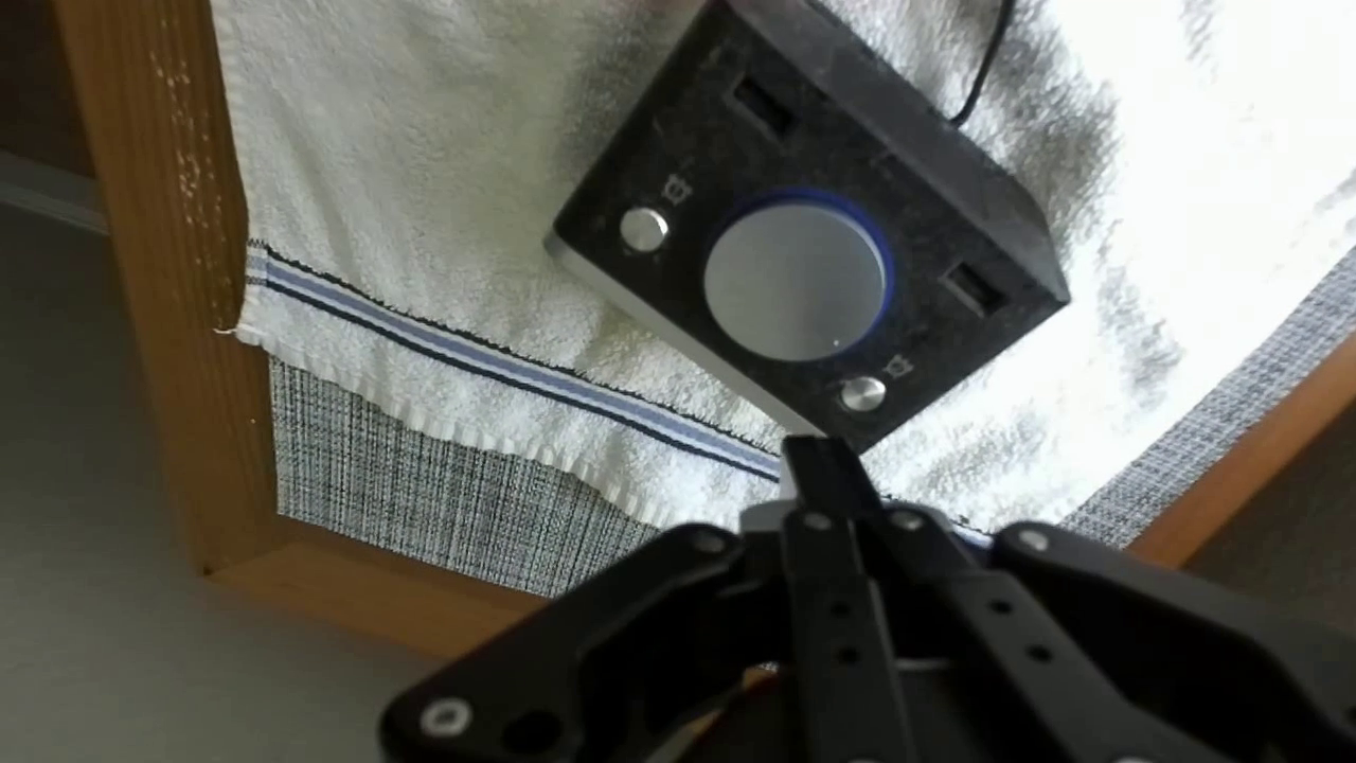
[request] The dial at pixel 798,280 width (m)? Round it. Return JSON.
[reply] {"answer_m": 0.04}
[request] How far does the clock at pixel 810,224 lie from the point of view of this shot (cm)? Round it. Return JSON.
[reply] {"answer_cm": 16}
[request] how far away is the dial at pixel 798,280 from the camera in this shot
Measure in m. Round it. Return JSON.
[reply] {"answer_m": 0.17}
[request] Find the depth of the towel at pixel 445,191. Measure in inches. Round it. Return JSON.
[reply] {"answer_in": 10}
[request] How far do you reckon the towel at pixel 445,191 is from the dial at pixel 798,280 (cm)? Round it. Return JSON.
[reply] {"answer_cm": 13}
